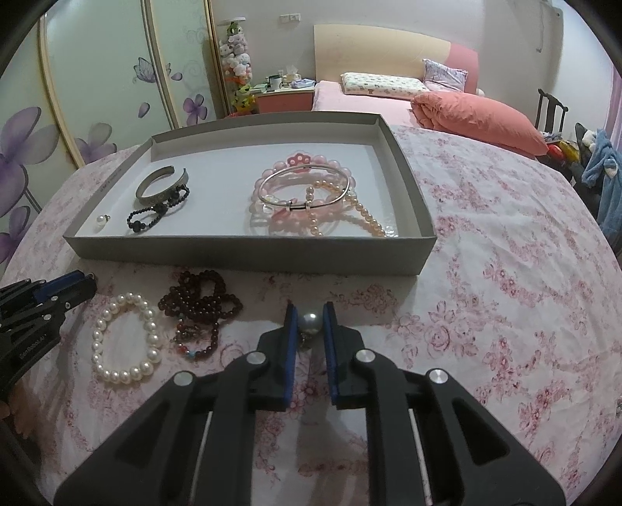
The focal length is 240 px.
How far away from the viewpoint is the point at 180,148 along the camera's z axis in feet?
0.90

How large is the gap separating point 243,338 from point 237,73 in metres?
2.12

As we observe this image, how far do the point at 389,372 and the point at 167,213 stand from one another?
0.716ft

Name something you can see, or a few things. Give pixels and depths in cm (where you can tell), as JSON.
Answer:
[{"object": "grey pearl", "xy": [310, 322], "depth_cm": 11.8}, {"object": "white pearl bracelet", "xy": [126, 339]}]

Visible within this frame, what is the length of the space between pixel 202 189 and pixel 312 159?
110 millimetres

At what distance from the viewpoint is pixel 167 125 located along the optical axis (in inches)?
46.44

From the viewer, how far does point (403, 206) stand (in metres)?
0.17

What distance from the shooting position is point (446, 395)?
0.05m

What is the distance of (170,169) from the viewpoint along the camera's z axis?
0.24 meters

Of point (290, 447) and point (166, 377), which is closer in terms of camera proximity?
point (290, 447)

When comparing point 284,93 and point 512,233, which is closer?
point 512,233

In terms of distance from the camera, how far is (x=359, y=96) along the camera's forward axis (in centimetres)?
133.1

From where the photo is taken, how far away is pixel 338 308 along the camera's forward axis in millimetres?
131

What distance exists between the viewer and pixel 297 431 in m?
0.09

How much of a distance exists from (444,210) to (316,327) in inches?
5.78

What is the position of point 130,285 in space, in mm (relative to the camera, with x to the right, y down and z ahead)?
(-138, 25, 145)

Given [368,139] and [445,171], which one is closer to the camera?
[445,171]

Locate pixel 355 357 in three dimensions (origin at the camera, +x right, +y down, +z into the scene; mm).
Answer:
(15, 34, 74)
